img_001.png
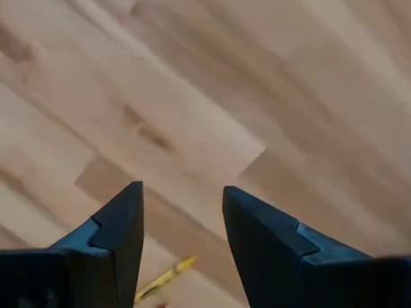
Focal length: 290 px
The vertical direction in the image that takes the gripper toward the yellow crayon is down.
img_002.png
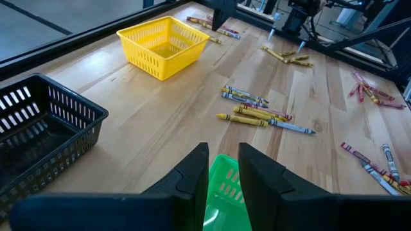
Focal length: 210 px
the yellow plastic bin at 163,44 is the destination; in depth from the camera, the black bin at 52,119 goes farther
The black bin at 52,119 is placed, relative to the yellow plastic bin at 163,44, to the left in this shot.
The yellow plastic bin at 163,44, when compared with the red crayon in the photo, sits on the left.
